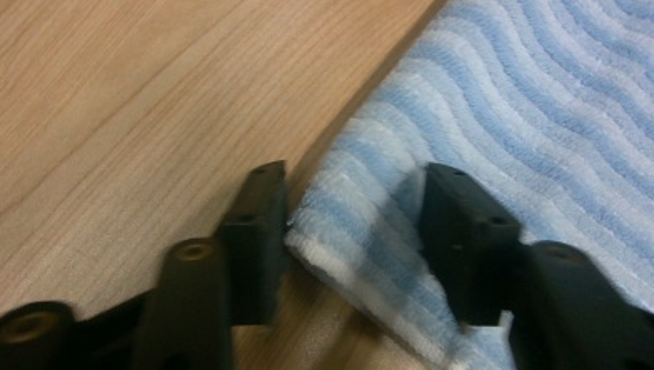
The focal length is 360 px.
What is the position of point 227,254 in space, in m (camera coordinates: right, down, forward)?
(-0.020, 0.014, 0.072)

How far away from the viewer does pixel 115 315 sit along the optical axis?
0.206ft

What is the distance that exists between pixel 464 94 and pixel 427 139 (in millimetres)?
24

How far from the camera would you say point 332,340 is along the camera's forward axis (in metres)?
0.11

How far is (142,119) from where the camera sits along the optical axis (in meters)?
0.11

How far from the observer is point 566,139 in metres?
0.12

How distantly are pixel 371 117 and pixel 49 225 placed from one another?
0.10m

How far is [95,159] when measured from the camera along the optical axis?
0.11 metres

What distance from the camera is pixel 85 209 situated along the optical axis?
0.341ft

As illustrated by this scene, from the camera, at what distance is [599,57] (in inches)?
5.45

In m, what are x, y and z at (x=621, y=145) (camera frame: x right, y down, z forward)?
(0.105, -0.014, 0.129)

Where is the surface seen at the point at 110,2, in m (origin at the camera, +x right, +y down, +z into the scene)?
(-0.071, -0.060, 0.116)

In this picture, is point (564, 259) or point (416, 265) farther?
point (416, 265)

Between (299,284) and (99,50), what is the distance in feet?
0.32

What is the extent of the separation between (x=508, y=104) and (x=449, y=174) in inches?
1.63

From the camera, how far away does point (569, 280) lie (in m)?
0.06

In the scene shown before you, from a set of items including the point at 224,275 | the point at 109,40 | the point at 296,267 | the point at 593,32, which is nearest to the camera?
the point at 224,275

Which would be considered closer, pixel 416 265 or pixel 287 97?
pixel 416 265

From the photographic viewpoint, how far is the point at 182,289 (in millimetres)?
61

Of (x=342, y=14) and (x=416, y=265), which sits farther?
(x=342, y=14)

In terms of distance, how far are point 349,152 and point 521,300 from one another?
52 mm

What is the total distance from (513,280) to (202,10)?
0.12 meters

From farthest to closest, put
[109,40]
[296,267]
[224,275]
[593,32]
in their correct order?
1. [593,32]
2. [109,40]
3. [296,267]
4. [224,275]
